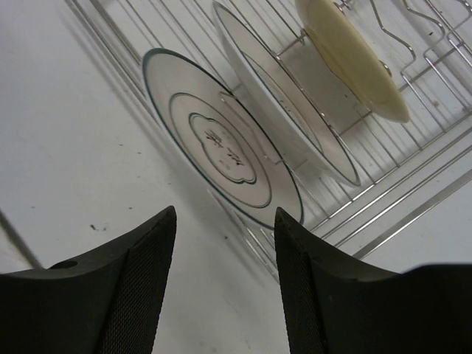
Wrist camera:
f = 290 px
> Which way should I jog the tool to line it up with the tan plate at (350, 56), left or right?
right
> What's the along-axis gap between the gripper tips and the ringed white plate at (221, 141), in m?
about 0.103 metres
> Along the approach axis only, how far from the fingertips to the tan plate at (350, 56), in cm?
about 11.0 centimetres
